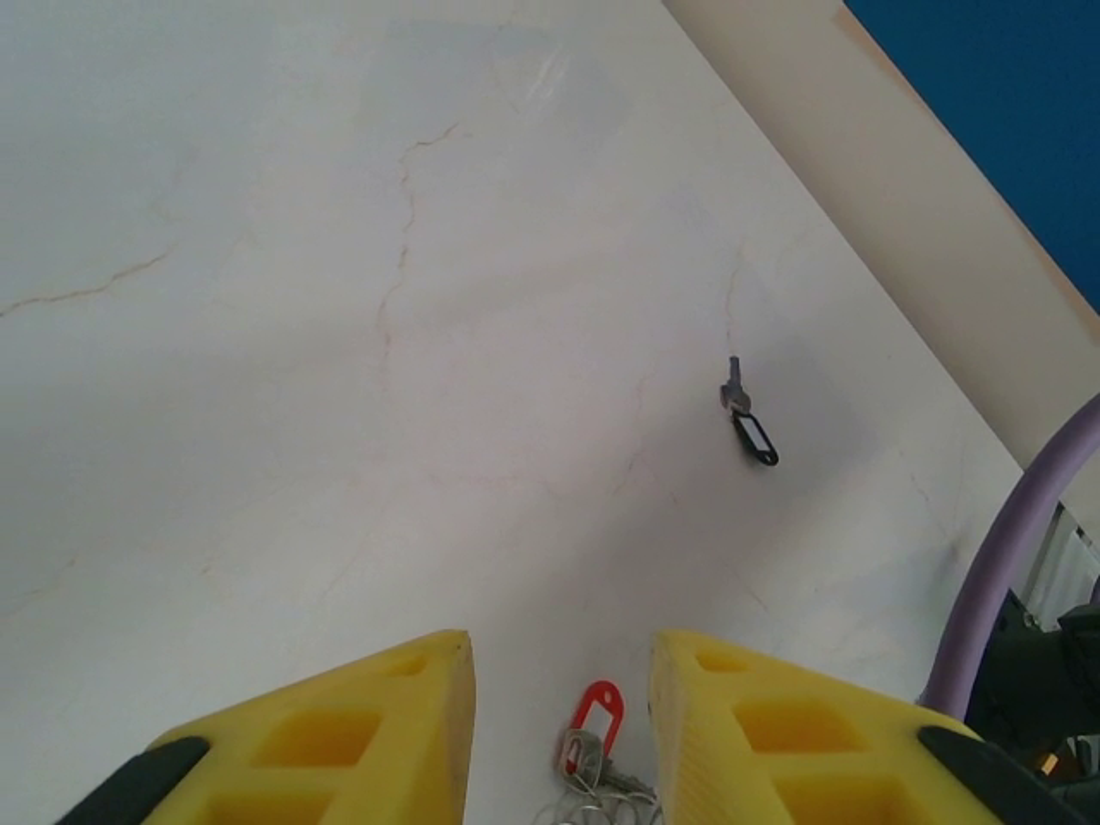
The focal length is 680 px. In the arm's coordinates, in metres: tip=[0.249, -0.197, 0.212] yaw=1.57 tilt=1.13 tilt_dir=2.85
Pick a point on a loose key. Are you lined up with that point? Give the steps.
Loose key: pixel (748, 432)
Spot straight below the gripper: (277, 789)
Offset right in the picture ≈ 0.259 m
Offset up in the picture ≈ 0.222 m
Picture right, in the arm's axes = (cos(yaw), sin(yaw)) = (cos(1.57), sin(1.57)) = (0.001, 1.000)
Picture up, in the arm's axes = (-sin(yaw), cos(yaw)) = (-1.000, 0.001)
Move = offset right × picture right + offset up × picture up = 0.259 × (0.001, 1.000) + 0.222 × (-1.000, 0.001) = (-0.222, 0.259) m
Goal = tip + move = (0.249, -0.197) + (-0.222, 0.259) = (0.027, 0.062) m
Distance to move = √((-0.222)² + 0.259²) = 0.341 m
Lined up (within 0.02 m)? 0.341 ≥ 0.02, so no
